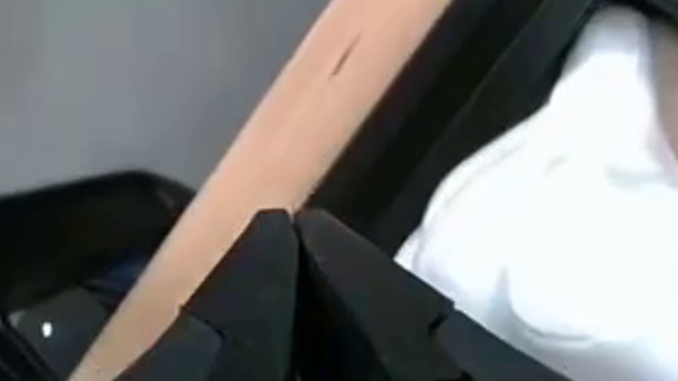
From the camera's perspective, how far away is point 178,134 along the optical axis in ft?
3.674

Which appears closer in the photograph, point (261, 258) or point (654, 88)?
point (261, 258)

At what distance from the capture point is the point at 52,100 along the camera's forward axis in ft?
3.845

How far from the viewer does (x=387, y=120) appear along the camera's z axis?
14.8 centimetres

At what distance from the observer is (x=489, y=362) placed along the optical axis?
2.69 inches

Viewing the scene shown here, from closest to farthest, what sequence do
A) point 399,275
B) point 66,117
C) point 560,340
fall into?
1. point 399,275
2. point 560,340
3. point 66,117

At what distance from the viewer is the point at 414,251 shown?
0.130 metres

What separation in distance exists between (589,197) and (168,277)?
98 millimetres

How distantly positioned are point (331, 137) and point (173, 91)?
3.277 feet

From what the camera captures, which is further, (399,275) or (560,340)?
(560,340)

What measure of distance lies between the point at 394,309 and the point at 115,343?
12.2cm

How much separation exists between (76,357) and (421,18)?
4.35 inches

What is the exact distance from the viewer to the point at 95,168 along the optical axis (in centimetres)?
116.4

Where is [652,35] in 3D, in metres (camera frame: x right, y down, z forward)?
(0.057, -0.029, 0.151)

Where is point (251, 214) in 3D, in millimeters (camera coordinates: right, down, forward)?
(-19, 5, 165)

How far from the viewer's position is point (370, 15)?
0.514ft

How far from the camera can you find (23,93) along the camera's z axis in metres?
1.187

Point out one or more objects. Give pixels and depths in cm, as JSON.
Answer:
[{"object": "garlic", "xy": [625, 253], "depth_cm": 10.9}]
